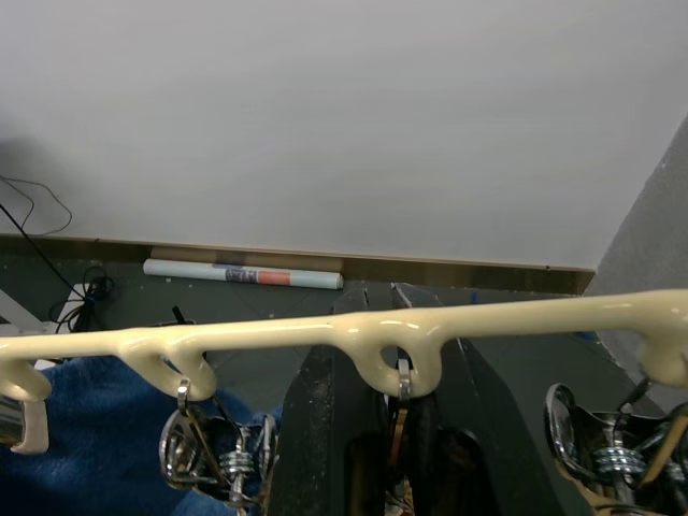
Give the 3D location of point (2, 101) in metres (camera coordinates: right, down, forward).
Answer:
(-0.732, -0.332, 0.888)

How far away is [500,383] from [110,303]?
1272 mm

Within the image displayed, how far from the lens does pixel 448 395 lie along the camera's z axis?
0.063 meters

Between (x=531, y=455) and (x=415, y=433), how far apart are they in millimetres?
16

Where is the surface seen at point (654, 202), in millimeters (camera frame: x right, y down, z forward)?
(600, -103, 800)

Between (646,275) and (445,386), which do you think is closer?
(445,386)

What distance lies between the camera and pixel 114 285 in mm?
1174

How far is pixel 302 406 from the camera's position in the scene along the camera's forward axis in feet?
0.204

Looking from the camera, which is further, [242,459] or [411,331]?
[242,459]

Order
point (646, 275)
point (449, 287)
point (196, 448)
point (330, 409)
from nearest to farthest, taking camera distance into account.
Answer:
1. point (330, 409)
2. point (196, 448)
3. point (646, 275)
4. point (449, 287)

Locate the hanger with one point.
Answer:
(355, 329)

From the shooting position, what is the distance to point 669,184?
0.760m

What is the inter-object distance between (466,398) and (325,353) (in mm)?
23

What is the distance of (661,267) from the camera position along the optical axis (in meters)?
0.796

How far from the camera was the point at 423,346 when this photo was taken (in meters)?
0.061

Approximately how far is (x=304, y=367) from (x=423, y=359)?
0.76 inches

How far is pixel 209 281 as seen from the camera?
116.6cm

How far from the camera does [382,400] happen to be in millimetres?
64
